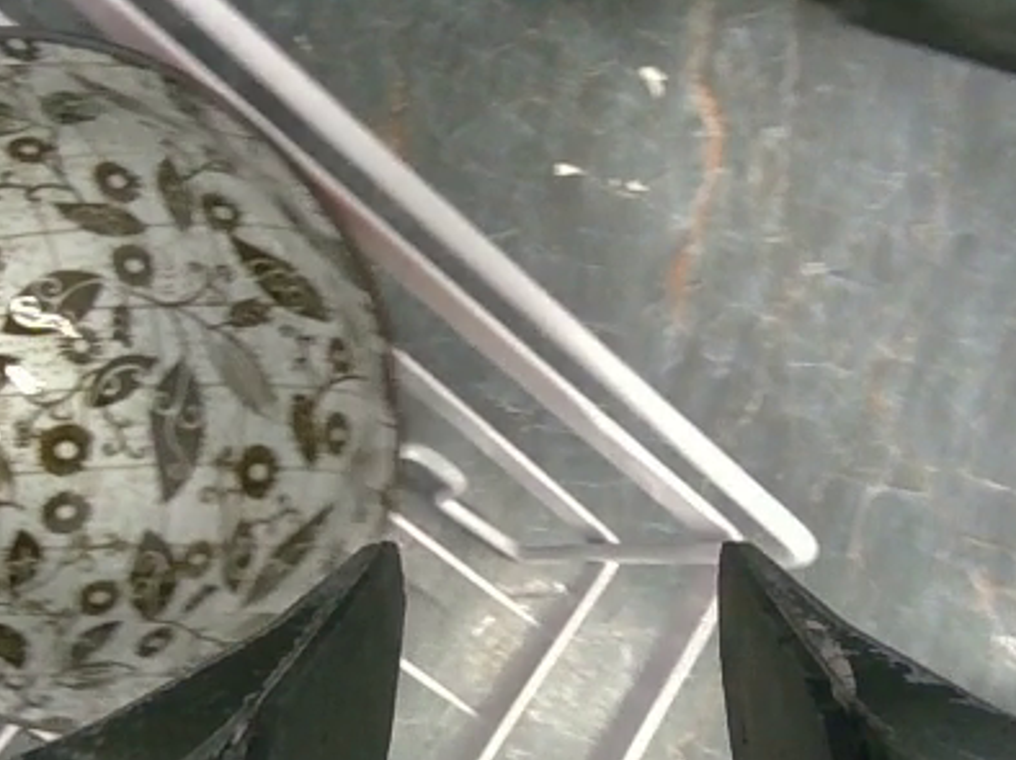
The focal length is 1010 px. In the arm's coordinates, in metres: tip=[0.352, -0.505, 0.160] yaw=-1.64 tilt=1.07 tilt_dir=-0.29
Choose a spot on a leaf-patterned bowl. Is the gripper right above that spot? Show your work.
Leaf-patterned bowl: pixel (68, 418)
Spot straight below the gripper: (369, 567)
Error right in the picture ≈ -0.070 m
Error up in the picture ≈ 0.023 m
Picture right, in the arm's axes = (cos(yaw), sin(yaw)) = (cos(-1.64), sin(-1.64)) = (-0.069, -0.998)
Picture up, in the arm's axes = (-sin(yaw), cos(yaw)) = (0.998, -0.069)
Move = error right * picture right + error up * picture up = -0.070 * (-0.069, -0.998) + 0.023 * (0.998, -0.069) = (0.028, 0.068) m
Target = tip + move = (0.352, -0.505) + (0.028, 0.068) = (0.380, -0.437) m
Distance to move = sqrt(0.028^2 + 0.068^2) = 0.074 m
Lined up (within 0.02 m)? 0.074 >= 0.02, so no
